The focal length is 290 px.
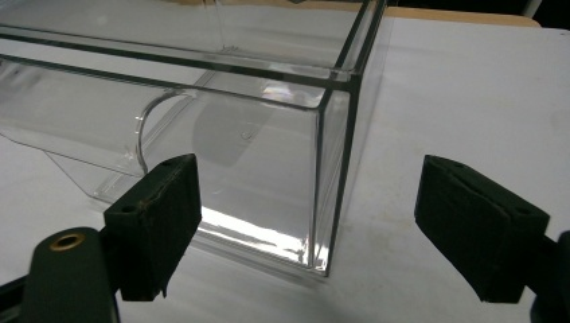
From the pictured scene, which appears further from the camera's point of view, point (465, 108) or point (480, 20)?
point (480, 20)

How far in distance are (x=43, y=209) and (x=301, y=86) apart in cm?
19.9

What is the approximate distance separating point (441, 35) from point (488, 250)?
0.953ft

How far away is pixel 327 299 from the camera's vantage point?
13.8cm

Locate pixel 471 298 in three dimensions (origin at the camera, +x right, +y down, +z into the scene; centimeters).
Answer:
(8.7, 6.4, 13.5)

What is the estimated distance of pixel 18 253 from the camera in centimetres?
16.4

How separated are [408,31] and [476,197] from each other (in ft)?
0.929

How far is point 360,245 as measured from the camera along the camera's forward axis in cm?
15.4

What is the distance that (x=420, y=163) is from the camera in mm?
188

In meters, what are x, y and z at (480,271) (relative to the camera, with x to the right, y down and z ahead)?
(0.049, 0.028, 0.073)

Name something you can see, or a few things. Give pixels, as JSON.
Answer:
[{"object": "box", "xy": [256, 135]}]

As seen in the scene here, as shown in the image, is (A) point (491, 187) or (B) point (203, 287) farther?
(B) point (203, 287)

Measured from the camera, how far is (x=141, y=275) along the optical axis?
0.067 meters

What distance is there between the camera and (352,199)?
0.173 meters

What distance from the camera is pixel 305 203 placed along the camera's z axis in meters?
0.173

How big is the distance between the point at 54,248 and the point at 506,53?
13.64 inches

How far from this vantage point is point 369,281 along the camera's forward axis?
0.142 metres

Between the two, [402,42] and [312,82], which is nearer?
[312,82]
